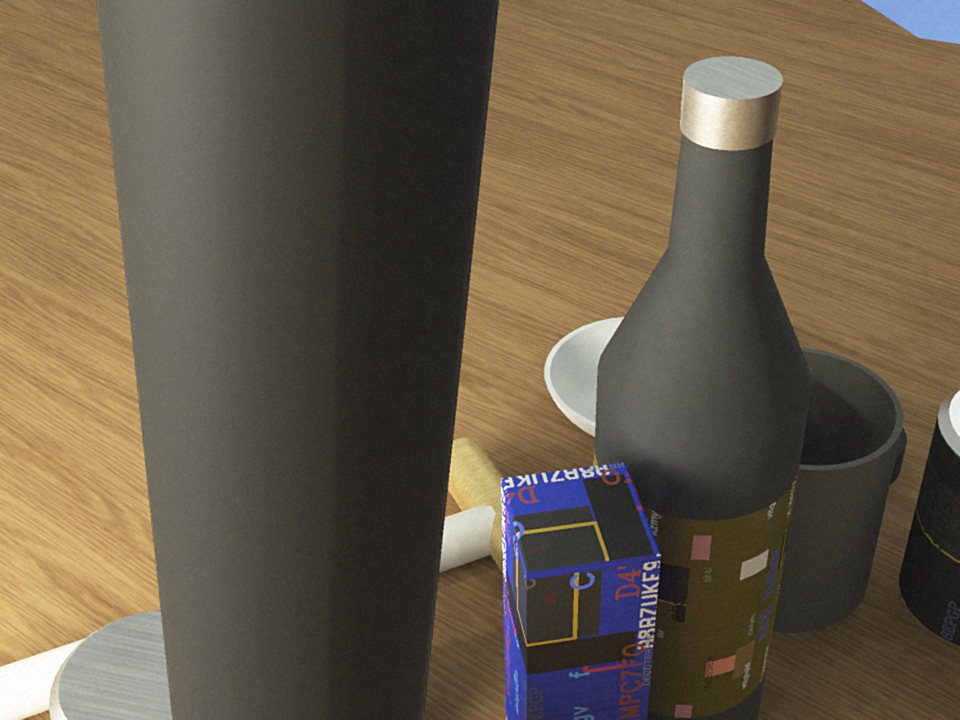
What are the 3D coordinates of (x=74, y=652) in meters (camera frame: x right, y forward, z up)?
(-0.141, 0.464, -0.102)

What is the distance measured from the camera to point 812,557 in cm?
59.0

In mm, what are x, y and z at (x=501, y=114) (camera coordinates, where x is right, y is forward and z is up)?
(17, 1045, 193)

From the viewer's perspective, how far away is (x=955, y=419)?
0.570 m

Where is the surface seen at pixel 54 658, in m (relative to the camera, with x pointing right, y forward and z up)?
(-0.187, 0.586, -0.132)

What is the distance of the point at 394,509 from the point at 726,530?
257mm

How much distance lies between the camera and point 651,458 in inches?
18.09

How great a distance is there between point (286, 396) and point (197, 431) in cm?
2.0

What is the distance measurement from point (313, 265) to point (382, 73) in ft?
0.105

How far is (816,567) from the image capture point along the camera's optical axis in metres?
0.594

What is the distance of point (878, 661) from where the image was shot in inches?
23.85

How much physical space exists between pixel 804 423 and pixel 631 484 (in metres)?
0.072

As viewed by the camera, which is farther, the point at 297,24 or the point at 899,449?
the point at 899,449

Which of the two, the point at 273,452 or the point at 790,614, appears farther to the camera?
the point at 790,614

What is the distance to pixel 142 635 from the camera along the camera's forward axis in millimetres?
469

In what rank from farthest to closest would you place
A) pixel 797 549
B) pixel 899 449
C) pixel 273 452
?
pixel 899 449 → pixel 797 549 → pixel 273 452

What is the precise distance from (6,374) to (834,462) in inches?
18.86

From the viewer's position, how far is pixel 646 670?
453 mm

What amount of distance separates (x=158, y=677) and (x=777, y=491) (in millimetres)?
225

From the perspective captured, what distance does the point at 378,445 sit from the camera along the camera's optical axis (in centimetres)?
22.6

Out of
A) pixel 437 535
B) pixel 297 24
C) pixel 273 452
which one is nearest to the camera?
pixel 297 24

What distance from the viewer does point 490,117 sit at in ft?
3.416

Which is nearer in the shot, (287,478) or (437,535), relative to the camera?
(287,478)
